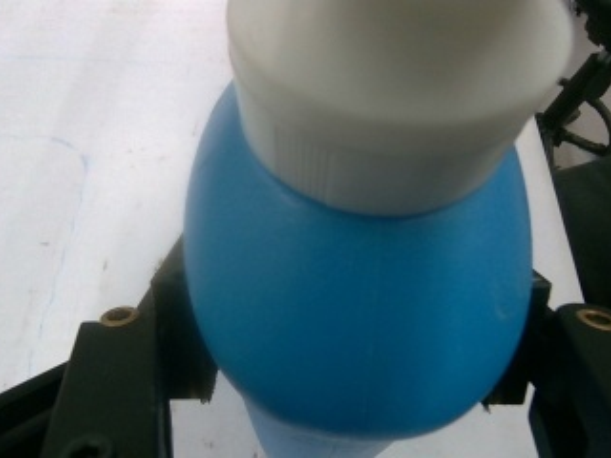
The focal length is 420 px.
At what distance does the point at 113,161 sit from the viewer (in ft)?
0.859

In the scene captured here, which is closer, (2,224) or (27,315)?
(27,315)

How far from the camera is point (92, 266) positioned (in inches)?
9.07

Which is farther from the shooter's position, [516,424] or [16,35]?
[16,35]

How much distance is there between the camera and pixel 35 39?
30.4 centimetres

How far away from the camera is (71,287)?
225 millimetres

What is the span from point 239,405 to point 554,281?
0.629 ft

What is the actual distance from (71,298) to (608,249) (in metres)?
0.438

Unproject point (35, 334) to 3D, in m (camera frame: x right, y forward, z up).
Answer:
(-0.143, 0.212, -0.056)

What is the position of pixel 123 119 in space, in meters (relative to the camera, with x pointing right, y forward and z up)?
(-0.124, 0.277, 0.075)

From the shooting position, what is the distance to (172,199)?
25.2 centimetres

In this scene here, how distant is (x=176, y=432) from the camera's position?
197mm

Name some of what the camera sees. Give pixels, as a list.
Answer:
- bottle (361, 306)

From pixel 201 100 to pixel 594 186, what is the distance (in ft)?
1.282

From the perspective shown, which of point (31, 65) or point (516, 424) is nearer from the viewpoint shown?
point (516, 424)

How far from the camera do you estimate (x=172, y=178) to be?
0.259 meters

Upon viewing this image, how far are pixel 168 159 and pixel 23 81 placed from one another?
5.11 inches

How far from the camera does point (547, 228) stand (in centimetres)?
26.2
